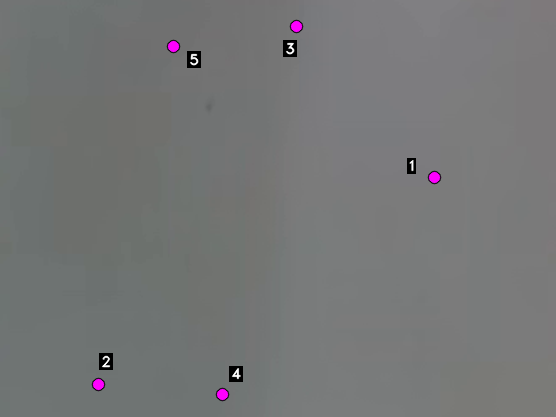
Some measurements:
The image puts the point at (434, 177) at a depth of 418 millimetres.
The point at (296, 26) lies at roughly 435 millimetres from the camera.
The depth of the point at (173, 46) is 443 millimetres.
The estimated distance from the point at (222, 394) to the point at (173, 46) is 149 millimetres.
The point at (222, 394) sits 429 millimetres from the camera.
